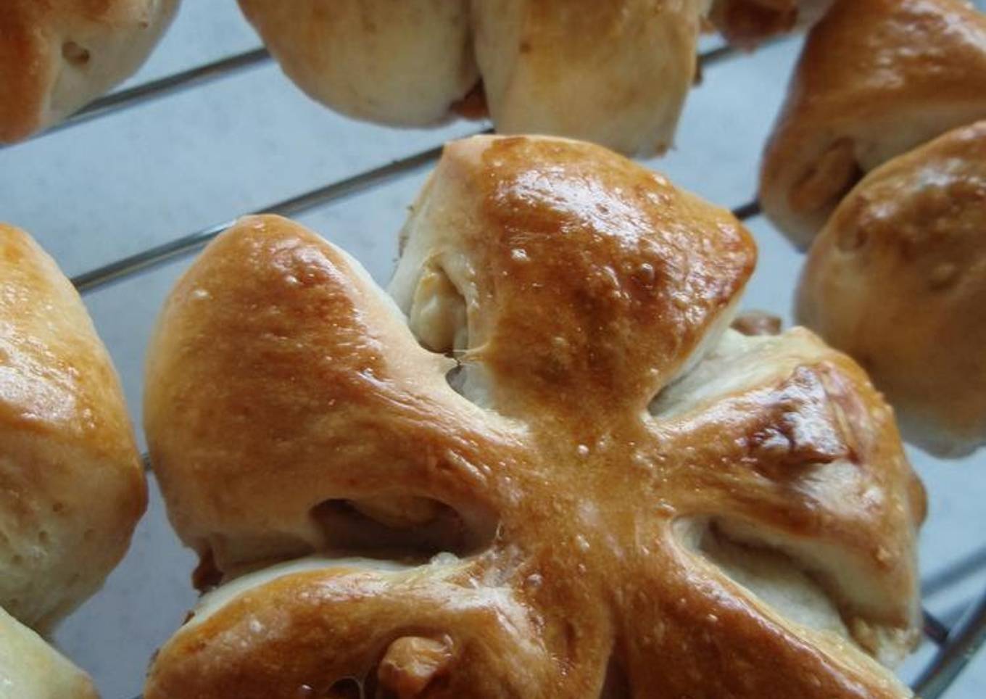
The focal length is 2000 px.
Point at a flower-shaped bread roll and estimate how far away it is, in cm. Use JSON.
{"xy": [523, 457], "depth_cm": 24.0}
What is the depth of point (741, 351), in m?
0.268
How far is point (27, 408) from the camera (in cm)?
23.2
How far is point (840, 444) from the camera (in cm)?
25.0
